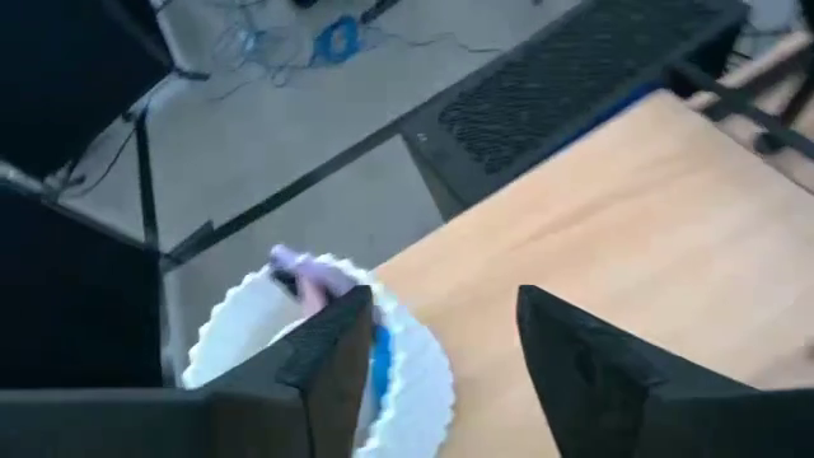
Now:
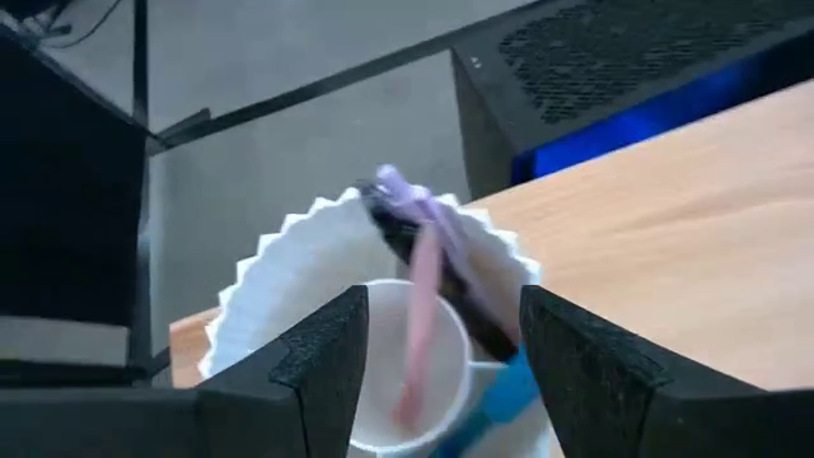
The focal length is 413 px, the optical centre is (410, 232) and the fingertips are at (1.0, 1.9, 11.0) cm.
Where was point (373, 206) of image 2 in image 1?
[273, 272]
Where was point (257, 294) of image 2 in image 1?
[218, 348]
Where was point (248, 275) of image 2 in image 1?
[208, 335]
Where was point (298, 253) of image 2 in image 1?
[243, 315]
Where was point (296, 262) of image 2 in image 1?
[245, 322]
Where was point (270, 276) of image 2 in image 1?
[226, 334]
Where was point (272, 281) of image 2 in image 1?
[229, 338]
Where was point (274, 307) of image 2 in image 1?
[236, 355]
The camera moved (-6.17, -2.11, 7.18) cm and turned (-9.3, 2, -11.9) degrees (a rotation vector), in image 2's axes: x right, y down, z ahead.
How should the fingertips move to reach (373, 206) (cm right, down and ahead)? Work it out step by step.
In image 1: (273, 272)
Lens distortion: small
Without the rotation = (273, 272) rotated by (9.3, -2, 11.9) degrees = (258, 174)
Parallax in x = 258 - 373 = -115 px
Pixels from centre = 258 - 410 = -152 px
Depth = (focal length * move right - pixels from centre * move ahead) / parallax = (413 * (-6.17) - (-152) * 7.18) / (-115) = (-2548.21 - (-1091.36)) / (-115) = -1456.85 / (-115) = 12.7 cm
Right of the camera = (x - centre x) * depth / focal length = (373 - 410) * 12.7 / 413 = -1.1 cm
Down from the camera = (y - centre y) * depth / focal length = (206 - 232) * 12.7 / 413 = -0.8 cm
From the fingertips = (right, down, depth) - fingertips = (-1.1, -0.8, 12.7) - (1.0, 1.9, 11.0) = (-2.1, -2.7, 1.7) cm
Between the fingers? no
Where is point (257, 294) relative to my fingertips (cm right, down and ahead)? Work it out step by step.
In image 1: (218, 348)
Lens distortion: small
Without the rotation = (218, 348) rotated by (9.3, -2, 11.9) degrees = (192, 237)
Parallax in x = 192 - 257 = -65 px
Pixels from centre = 192 - 410 = -218 px
Depth = (focal length * move right - pixels from centre * move ahead) / parallax = (413 * (-6.17) - (-218) * 7.18) / (-65) = (-2548.21 - (-1565.24)) / (-65) = -982.97 / (-65) = 15.1 cm
Right of the camera = (x - centre x) * depth / focal length = (257 - 410) * 15.1 / 413 = -5.6 cm
Down from the camera = (y - centre y) * depth / focal length = (294 - 232) * 15.1 / 413 = 2.3 cm
From the fingertips = (right, down, depth) - fingertips = (-5.6, 2.3, 15.1) - (1.0, 1.9, 11.0) = (-6.6, 0.4, 4.1) cm
Between the fingers? no
